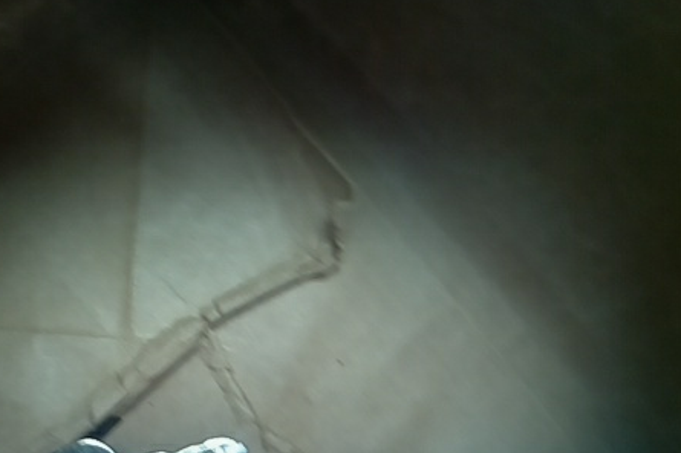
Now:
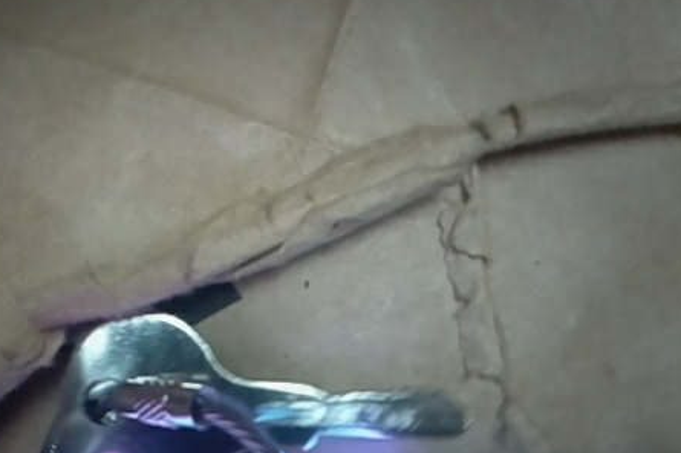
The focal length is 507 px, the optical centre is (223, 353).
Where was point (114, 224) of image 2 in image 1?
[51, 404]
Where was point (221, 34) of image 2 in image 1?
[76, 301]
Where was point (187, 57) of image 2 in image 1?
[64, 316]
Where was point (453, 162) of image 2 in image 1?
[193, 335]
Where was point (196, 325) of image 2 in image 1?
[104, 439]
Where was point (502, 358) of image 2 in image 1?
[252, 411]
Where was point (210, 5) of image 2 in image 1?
[67, 288]
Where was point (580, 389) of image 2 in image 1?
[295, 413]
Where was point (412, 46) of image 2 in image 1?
[166, 282]
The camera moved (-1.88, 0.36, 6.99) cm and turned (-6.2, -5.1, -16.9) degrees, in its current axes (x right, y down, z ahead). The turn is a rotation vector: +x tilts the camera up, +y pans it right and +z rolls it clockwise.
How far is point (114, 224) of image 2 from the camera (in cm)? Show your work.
In image 1: (51, 404)
Lens distortion: small
With the camera's turn undone = (51, 404) rotated by (6.2, 5.1, 16.9) degrees = (100, 305)
Disparity in y = 305 - 224 = 81 px
Pixels from centre = 305 - 353 = -48 px
Depth = (focal length * move down - pixels from centre * move ahead) / disparity = (507 * 0.36 - (-48) * 6.99) / 81 = (182.52 - (-335.52)) / 81 = 518.04 / 81 = 6.4 cm
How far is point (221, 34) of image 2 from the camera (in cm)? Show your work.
In image 1: (76, 301)
Lens distortion: too large to triangulate
Depth by eye ~ 6.2 cm
